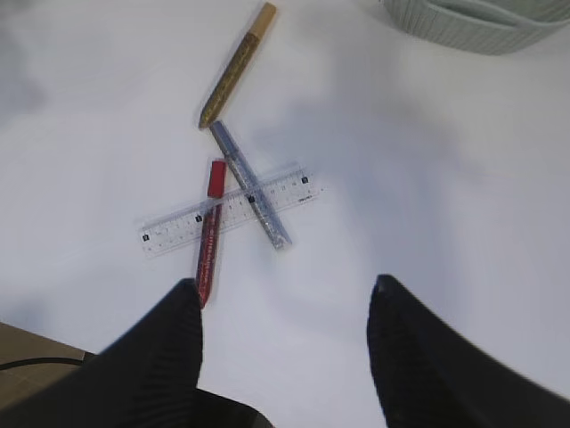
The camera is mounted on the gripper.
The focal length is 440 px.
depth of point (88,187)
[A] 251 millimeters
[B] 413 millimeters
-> [B] 413 millimeters
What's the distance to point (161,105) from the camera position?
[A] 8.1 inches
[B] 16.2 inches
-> [B] 16.2 inches
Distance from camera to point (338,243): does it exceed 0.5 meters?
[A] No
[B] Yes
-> [A] No
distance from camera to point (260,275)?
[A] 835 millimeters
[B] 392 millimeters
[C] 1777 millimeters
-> [B] 392 millimeters
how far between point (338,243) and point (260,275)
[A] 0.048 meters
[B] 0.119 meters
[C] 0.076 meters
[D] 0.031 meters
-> [C] 0.076 meters
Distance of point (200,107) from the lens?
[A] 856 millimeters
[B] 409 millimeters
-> [B] 409 millimeters
